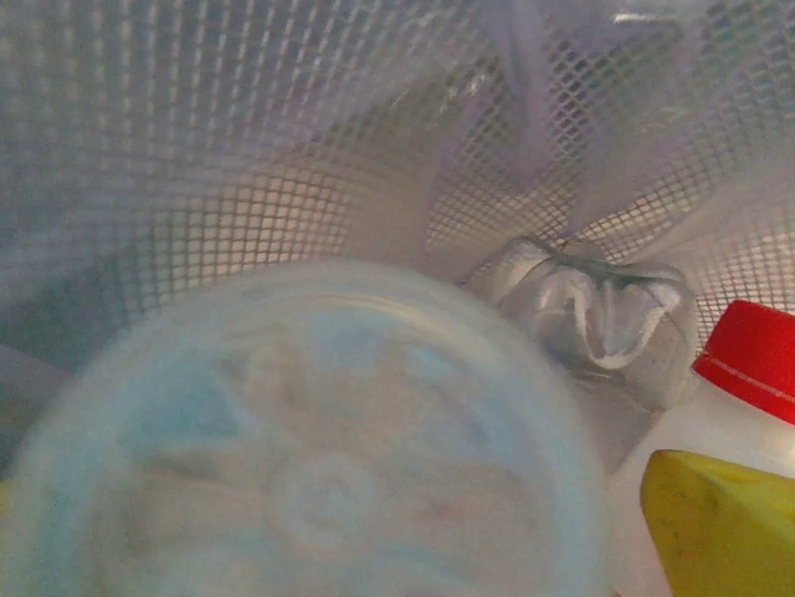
In the pointing direction, the distance still to close between the jaws and the red cap is 0.3 in.
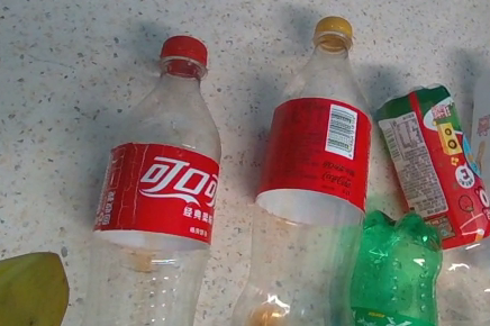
In the pointing direction, the distance still to close between the jaws and the red-and-green labelled bottle at pixel (433, 164) is 8.0 in.
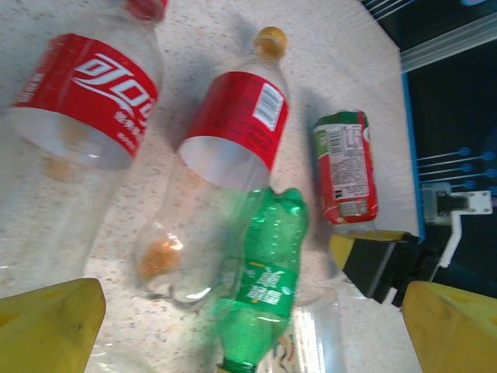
In the pointing direction, the distance still to close between the jaws and the loose plastic bottles at pixel (233, 148) is 4.7 in.
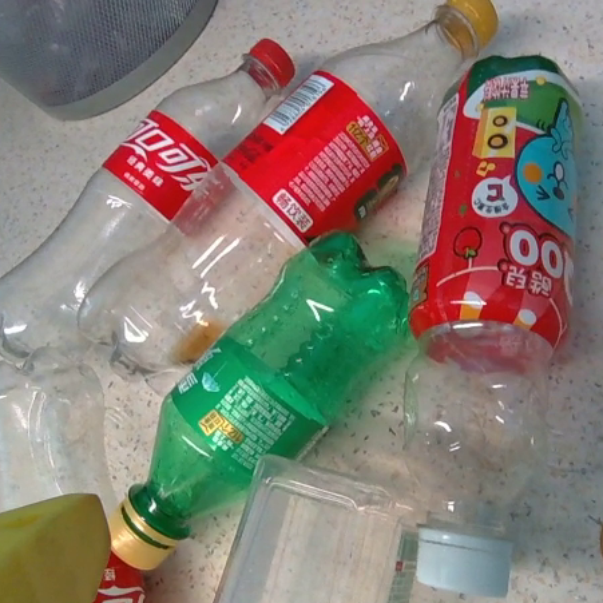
In the pointing direction, the distance still to close between the jaws and the gold-capped red-label bottle at pixel (324, 147) is 6.9 in.
